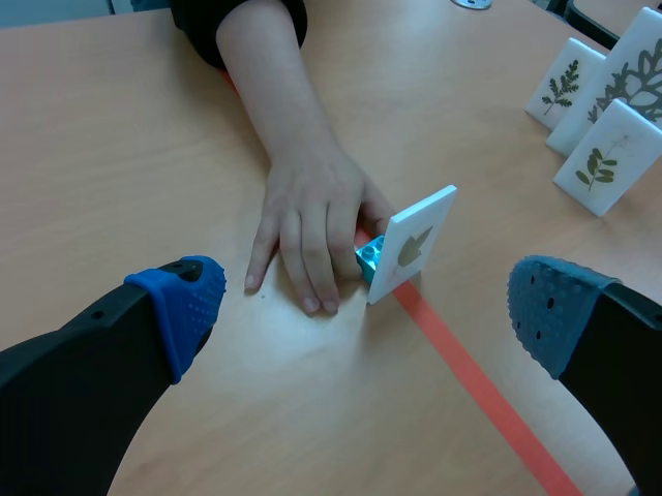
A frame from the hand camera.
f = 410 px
How far away does the small teal block at (369, 255) sit from the point where this was shot in cm? Leave out the unit.
31.3
How far away does the spot at (305, 441) sit from the point where this was shot in cm? Leave out the unit.
25.3
How far away does the spot at (8, 244) sit from the point where this was shot in cm? Leave out the unit.
30.3
